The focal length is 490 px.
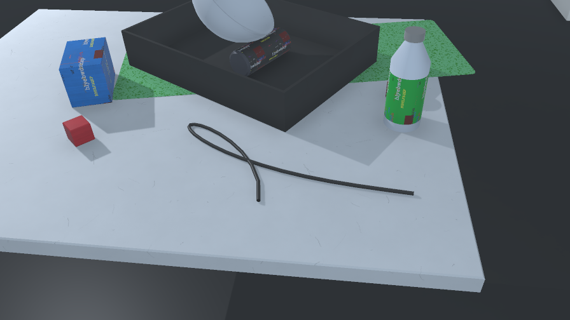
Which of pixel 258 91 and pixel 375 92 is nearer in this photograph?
pixel 258 91

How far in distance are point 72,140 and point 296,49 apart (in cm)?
48.4

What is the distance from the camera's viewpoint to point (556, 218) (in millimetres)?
1615

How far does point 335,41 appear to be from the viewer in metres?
1.024

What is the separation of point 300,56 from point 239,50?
0.146 m

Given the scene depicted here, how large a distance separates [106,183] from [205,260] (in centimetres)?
21.3

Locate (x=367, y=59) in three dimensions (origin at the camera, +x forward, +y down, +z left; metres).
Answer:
(0.956, -0.195, -0.159)

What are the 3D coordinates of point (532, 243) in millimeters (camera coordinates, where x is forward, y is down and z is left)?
(1535, 260, -767)

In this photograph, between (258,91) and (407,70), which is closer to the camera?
(407,70)

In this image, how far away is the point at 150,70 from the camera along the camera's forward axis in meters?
0.968

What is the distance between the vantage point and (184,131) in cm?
82.2

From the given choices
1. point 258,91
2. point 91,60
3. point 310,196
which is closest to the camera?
point 310,196

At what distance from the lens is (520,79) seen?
2.314 m

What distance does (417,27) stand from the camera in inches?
28.86

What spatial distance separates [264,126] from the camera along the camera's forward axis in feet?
2.717

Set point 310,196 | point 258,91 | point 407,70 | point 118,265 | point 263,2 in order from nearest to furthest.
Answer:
point 310,196
point 407,70
point 258,91
point 263,2
point 118,265

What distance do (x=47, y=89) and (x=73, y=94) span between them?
105 millimetres

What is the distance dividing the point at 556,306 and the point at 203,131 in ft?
3.694

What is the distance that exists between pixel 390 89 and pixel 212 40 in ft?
1.540

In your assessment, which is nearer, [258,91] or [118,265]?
[258,91]

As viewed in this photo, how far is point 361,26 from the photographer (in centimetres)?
96.7

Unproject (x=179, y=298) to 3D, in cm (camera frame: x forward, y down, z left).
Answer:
(140.9, 39.4, 30.0)

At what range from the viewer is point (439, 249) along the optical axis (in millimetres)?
612
